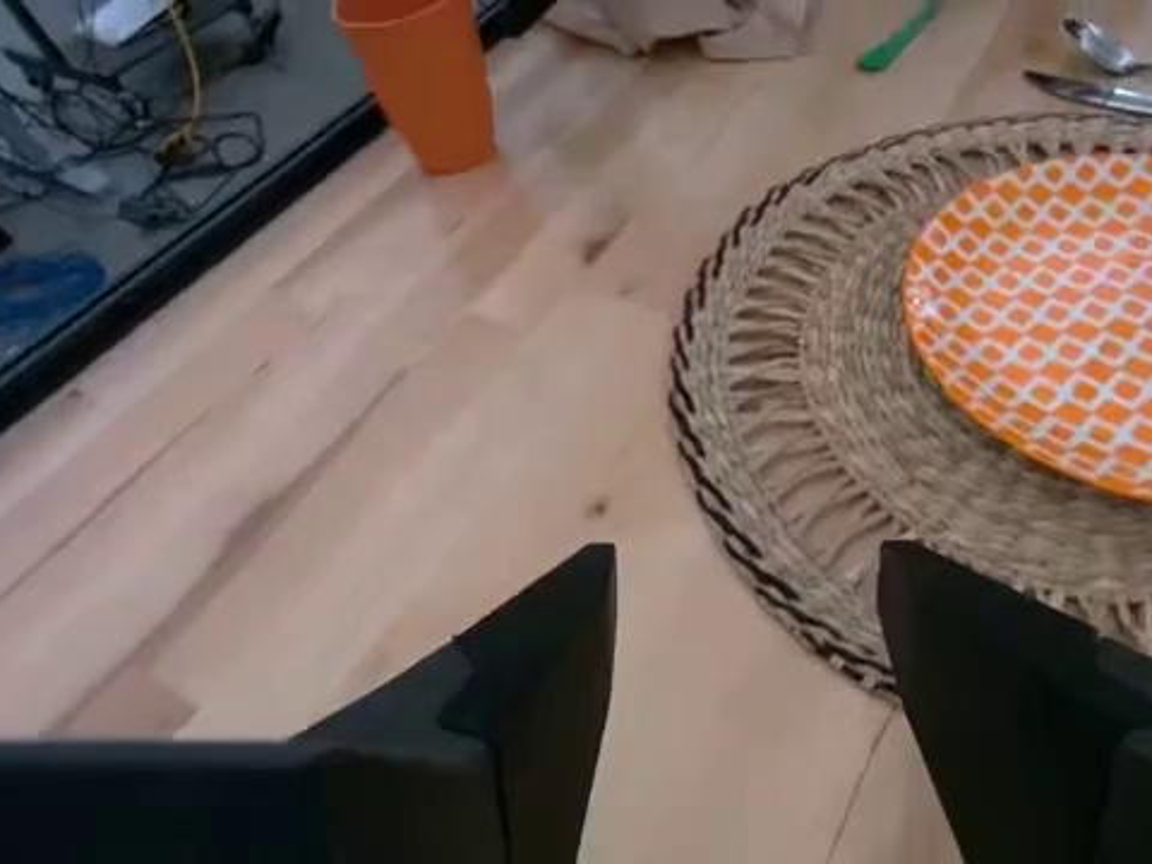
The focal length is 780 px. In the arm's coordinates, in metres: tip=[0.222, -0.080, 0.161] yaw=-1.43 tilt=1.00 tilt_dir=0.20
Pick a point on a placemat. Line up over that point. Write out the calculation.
Placemat: pixel (771, 457)
Where the gripper would land: (762, 828)
Gap right in the image: about 0.013 m
Gap up in the image: about 0.145 m
Image right, in the arm's axes = (cos(yaw), sin(yaw)) = (cos(-1.43), sin(-1.43)) = (0.140, -0.990)
Image up, in the arm's axes = (-sin(yaw), cos(yaw)) = (0.990, 0.140)
Move = gap right * image right + gap up * image up = 0.013 * (0.140, -0.990) + 0.145 * (0.990, 0.140) = (0.145, 0.007) m
Target = tip + move = (0.222, -0.080) + (0.145, 0.007) = (0.367, -0.073) m
Distance to move = sqrt(0.145^2 + 0.007^2) = 0.145 m
Lined up already (within 0.02 m)? 0.145 >= 0.02, so no
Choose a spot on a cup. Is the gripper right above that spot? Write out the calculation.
Cup: pixel (423, 78)
Where the gripper would land: (762, 828)
Gap right in the image: about -0.173 m
Gap up in the image: about 0.396 m
Image right, in the arm's axes = (cos(yaw), sin(yaw)) = (cos(-1.43), sin(-1.43)) = (0.140, -0.990)
Image up, in the arm's axes = (-sin(yaw), cos(yaw)) = (0.990, 0.140)
Move = gap right * image right + gap up * image up = -0.173 * (0.140, -0.990) + 0.396 * (0.990, 0.140) = (0.368, 0.227) m
Target = tip + move = (0.222, -0.080) + (0.368, 0.227) = (0.590, 0.147) m
Distance to move = sqrt(0.368^2 + 0.227^2) = 0.432 m
Lined up (within 0.02 m)? 0.432 >= 0.02, so no
